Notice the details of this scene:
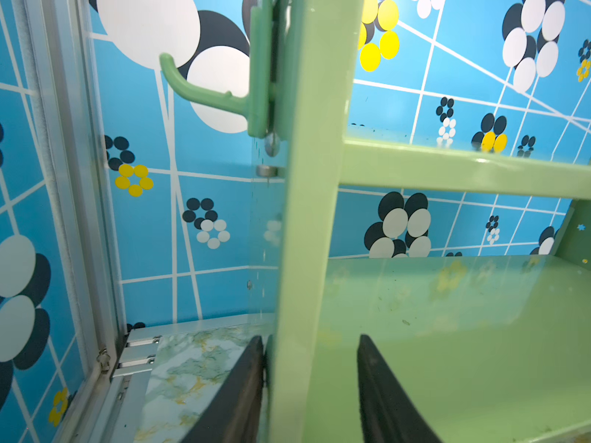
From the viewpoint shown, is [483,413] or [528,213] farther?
[528,213]

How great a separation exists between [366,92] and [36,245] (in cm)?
40.6

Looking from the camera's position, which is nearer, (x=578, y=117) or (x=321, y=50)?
(x=321, y=50)

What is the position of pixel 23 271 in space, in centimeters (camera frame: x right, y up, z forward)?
(-23.1, -3.9, 23.0)

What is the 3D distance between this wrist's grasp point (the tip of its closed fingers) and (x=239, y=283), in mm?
321

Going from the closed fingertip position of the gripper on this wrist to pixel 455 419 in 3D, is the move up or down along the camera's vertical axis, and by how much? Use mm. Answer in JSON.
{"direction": "down", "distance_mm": 68}

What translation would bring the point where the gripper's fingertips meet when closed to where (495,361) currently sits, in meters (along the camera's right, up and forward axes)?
(0.151, -0.058, 0.095)

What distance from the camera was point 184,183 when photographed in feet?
1.060

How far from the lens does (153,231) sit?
33.3cm

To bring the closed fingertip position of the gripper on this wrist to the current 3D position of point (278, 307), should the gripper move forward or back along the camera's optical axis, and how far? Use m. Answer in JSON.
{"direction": "back", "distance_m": 0.028}

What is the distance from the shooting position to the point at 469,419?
0.154 metres

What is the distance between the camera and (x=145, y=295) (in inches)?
14.24

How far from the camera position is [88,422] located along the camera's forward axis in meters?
0.287

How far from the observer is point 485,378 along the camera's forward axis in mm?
179

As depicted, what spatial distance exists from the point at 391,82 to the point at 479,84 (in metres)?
0.179

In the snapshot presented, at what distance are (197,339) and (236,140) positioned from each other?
0.251m

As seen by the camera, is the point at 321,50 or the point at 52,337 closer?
the point at 321,50

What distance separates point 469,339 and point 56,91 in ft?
1.368

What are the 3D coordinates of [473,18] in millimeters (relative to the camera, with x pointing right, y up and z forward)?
(275, 295, 350)

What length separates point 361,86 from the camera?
1.130 feet

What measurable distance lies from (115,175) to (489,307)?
1.409ft

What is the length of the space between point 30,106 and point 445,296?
421 millimetres

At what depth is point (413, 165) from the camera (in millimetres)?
63

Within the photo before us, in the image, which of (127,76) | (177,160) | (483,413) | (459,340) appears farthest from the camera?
(177,160)

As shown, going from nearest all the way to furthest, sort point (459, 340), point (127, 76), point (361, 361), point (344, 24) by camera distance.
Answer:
point (344, 24) < point (361, 361) < point (459, 340) < point (127, 76)

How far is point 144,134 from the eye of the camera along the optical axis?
0.946 ft

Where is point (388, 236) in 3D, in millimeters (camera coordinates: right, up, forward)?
(175, -26, 460)
